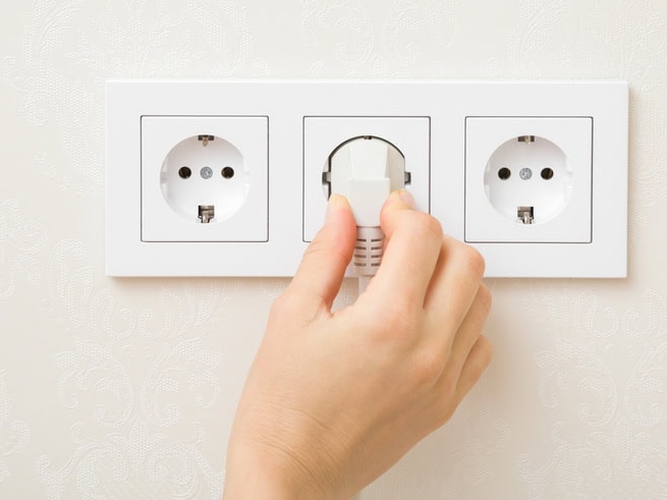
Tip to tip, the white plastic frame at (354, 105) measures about 22 centimetres.
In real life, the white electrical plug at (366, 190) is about 6 centimetres long.
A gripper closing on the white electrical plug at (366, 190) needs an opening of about 3 centimetres.
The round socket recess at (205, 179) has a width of 4 centimetres.
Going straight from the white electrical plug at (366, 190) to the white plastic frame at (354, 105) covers 4 centimetres.
